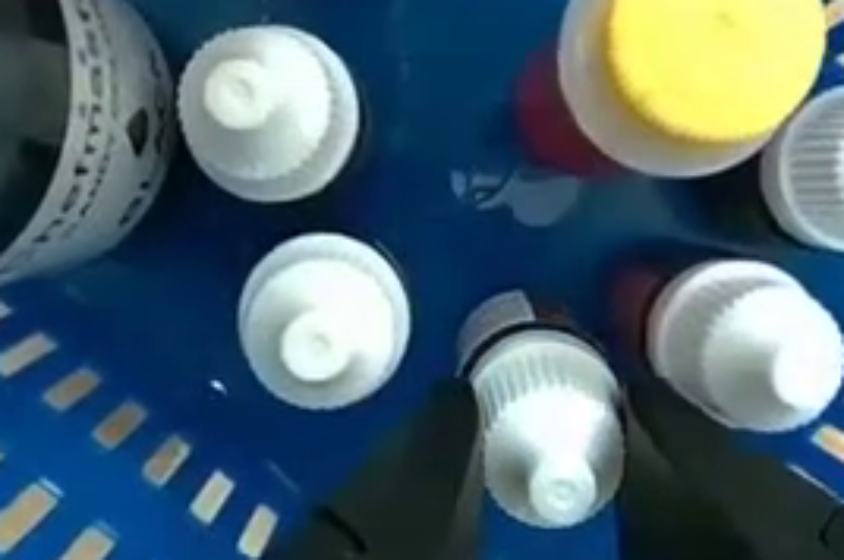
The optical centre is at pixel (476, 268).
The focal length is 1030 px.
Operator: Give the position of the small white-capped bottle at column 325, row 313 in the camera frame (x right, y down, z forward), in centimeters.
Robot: (-1.3, 0.5, 9.5)
